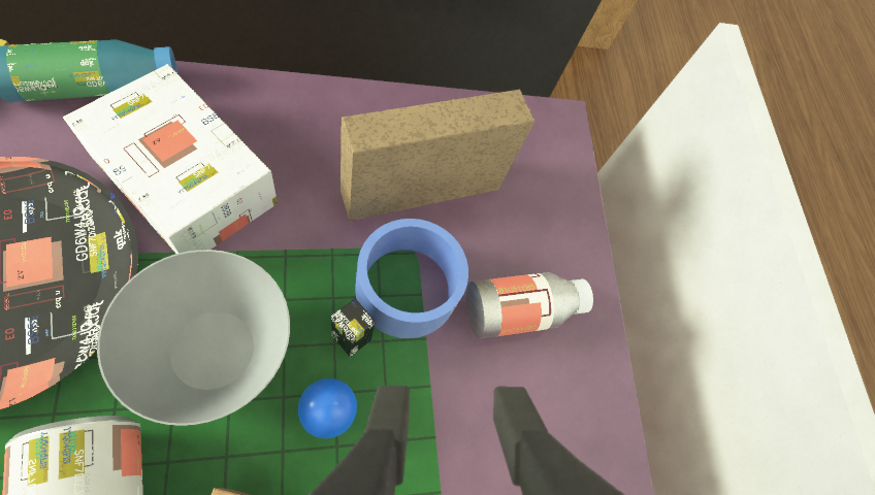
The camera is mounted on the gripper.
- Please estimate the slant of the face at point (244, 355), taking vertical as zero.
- ~90°
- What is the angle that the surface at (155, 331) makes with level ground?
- ~54°
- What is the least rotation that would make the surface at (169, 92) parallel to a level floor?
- ~0°
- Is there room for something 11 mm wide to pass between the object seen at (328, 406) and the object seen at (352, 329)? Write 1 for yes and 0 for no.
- 1
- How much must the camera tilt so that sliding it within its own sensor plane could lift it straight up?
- ~63°
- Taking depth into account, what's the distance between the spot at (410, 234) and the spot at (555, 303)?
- ~136 mm
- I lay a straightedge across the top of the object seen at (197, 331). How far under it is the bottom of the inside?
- ~52 mm
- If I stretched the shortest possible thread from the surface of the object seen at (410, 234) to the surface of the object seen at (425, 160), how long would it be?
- ~31 mm
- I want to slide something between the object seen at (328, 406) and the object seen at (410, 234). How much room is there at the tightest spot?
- ~56 mm
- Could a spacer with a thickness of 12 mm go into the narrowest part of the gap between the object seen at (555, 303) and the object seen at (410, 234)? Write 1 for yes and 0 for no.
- 0
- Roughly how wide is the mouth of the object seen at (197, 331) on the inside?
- ~123 mm
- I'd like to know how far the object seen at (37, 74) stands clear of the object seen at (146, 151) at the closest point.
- ~16 mm
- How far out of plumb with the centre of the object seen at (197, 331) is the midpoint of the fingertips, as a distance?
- ~157 mm
